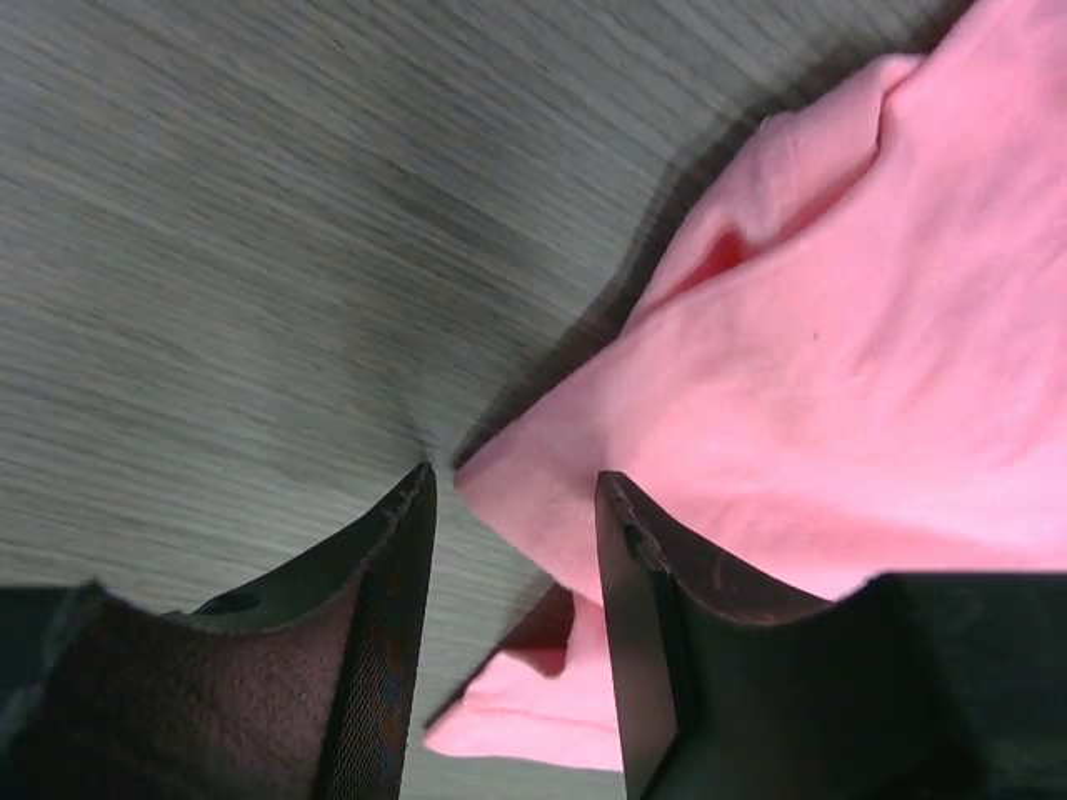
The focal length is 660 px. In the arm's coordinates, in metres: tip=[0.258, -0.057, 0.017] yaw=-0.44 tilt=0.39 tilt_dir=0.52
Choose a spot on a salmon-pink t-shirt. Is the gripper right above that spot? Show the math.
Salmon-pink t-shirt: at (834, 384)
Where the gripper would land: (518, 479)
Gap right in the image ≈ 0.071 m
Gap up in the image ≈ 0.020 m
Image right, in the arm's axes = (cos(yaw), sin(yaw)) = (cos(-0.44), sin(-0.44)) = (0.905, -0.426)
Image up, in the arm's axes = (-sin(yaw), cos(yaw)) = (0.426, 0.905)
Move = gap right * image right + gap up * image up = 0.071 * (0.905, -0.426) + 0.020 * (0.426, 0.905) = (0.073, -0.012) m
Goal = tip + move = (0.258, -0.057) + (0.073, -0.012) = (0.331, -0.069) m
Length of the move = sqrt(0.073^2 + (-0.012)^2) = 0.074 m
Lined up (within 0.02 m)? 0.074 >= 0.02, so no
